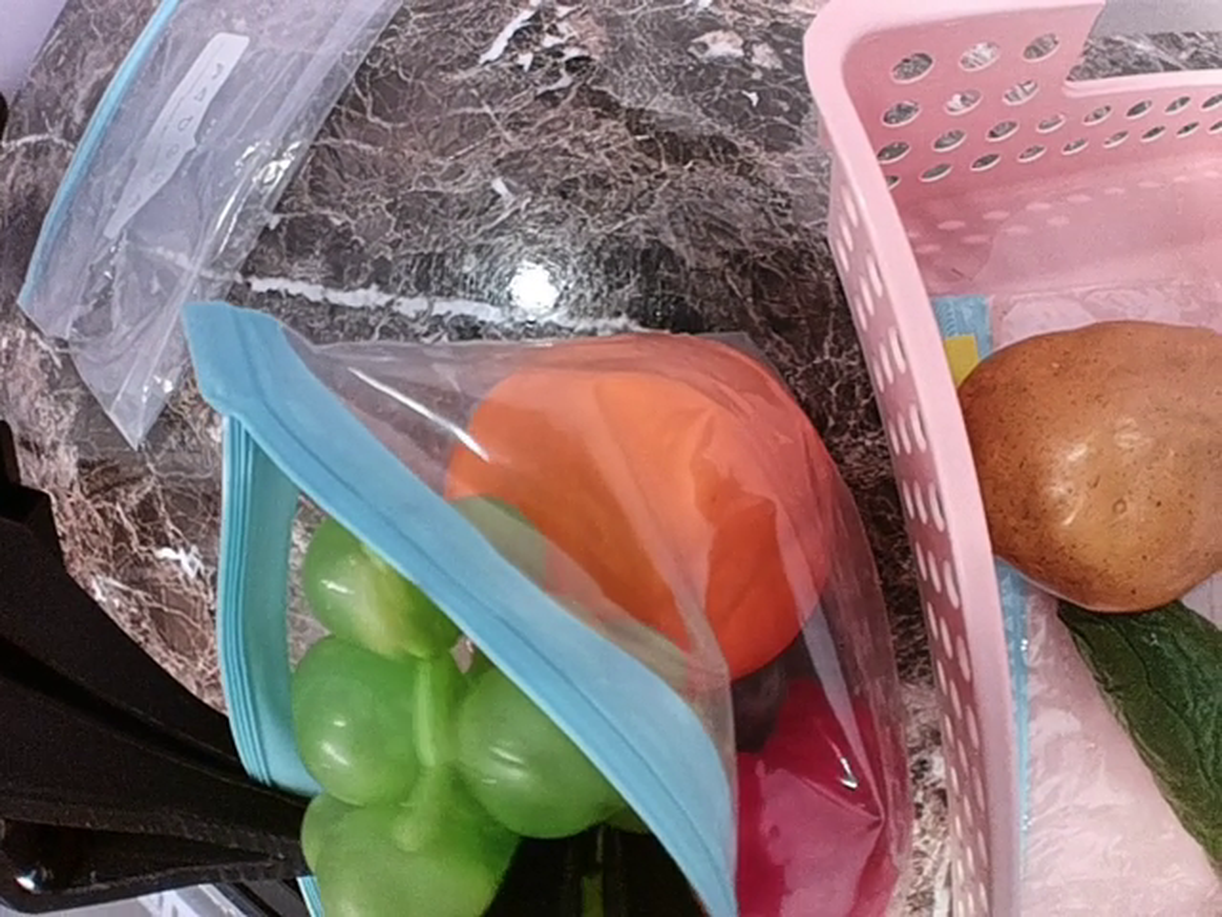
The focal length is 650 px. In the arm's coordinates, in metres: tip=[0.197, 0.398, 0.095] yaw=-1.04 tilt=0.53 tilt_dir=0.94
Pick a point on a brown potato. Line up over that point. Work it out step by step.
Brown potato: at (1093, 421)
Going straight down, the gripper lands at: (666, 659)
Error right in the picture ~ 0.091 m
Error up in the picture ~ 0.059 m
Picture right, in the arm's axes = (cos(yaw), sin(yaw)) = (cos(-1.04), sin(-1.04)) = (0.506, -0.862)
Picture up, in the arm's axes = (-sin(yaw), cos(yaw)) = (0.862, 0.506)
Move = error right * picture right + error up * picture up = 0.091 * (0.506, -0.862) + 0.059 * (0.862, 0.506) = (0.097, -0.049) m
New position = tip + move = (0.197, 0.398) + (0.097, -0.049) = (0.294, 0.349) m
Length of the move = sqrt(0.097**2 + (-0.049)**2) = 0.109 m
Lined up before moving (within 0.02 m)? 0.109 >= 0.02, so no
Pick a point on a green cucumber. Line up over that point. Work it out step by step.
Green cucumber: at (1135, 658)
Going straight down, the gripper lands at: (666, 659)
Error right in the picture ~ 0.121 m
Error up in the picture ~ 0.004 m
Picture right, in the arm's axes = (cos(yaw), sin(yaw)) = (cos(-1.04), sin(-1.04)) = (0.506, -0.862)
Picture up, in the arm's axes = (-sin(yaw), cos(yaw)) = (0.862, 0.506)
Move = error right * picture right + error up * picture up = 0.121 * (0.506, -0.862) + 0.004 * (0.862, 0.506) = (0.065, -0.102) m
New position = tip + move = (0.197, 0.398) + (0.065, -0.102) = (0.262, 0.296) m
Length of the move = sqrt(0.065**2 + (-0.102)**2) = 0.121 m
Lined up before moving (within 0.02 m)? 0.121 >= 0.02, so no
